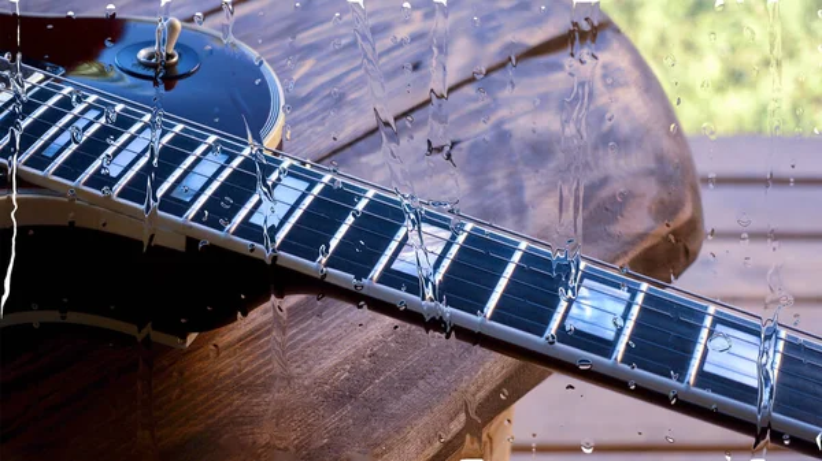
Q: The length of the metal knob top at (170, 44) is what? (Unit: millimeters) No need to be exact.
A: It measures roughly 31 mm.
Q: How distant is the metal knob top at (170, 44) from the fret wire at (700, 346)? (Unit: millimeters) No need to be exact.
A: I'd say 346 mm.
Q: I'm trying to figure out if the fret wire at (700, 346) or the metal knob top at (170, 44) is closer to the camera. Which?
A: the fret wire
